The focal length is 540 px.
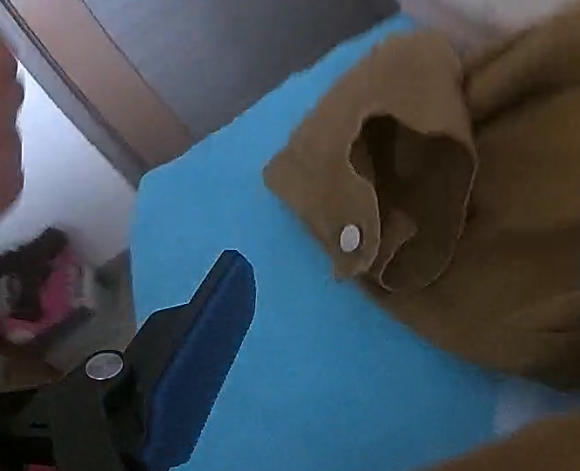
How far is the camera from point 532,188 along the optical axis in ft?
0.727

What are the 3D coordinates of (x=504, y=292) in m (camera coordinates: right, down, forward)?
(0.092, 0.028, 0.222)

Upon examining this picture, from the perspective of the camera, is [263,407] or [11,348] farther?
[11,348]

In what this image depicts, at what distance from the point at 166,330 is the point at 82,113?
1389 millimetres

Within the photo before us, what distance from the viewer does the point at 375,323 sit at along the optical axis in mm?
274

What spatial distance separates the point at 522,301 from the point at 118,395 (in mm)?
185

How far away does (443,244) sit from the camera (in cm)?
24.0

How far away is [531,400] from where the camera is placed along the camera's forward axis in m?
0.211

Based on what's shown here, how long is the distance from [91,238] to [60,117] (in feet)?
1.339

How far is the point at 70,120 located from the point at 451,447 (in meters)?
1.349

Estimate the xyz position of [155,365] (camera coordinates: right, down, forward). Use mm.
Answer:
(-22, 21, 82)

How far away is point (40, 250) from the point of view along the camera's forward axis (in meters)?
1.503

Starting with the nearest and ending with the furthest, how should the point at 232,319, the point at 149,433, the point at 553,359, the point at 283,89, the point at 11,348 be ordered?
the point at 149,433, the point at 232,319, the point at 553,359, the point at 283,89, the point at 11,348

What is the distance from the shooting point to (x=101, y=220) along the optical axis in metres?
1.560

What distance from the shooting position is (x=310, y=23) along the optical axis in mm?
1372

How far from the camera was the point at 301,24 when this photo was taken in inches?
53.80

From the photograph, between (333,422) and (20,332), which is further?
(20,332)

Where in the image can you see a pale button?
[351,237]
